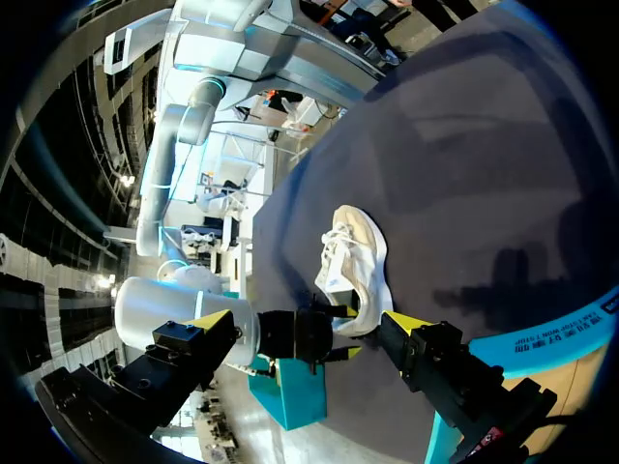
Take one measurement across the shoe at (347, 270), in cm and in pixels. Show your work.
Physical span ≈ 12.9 cm
Edges: (318, 274), (383, 267)
Span in pixels = sqrt((383 - 318)^2 + (274 - 267)^2) = 65 px
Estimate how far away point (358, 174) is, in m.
0.495
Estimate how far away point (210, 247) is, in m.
4.632
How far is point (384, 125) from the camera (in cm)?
42.4
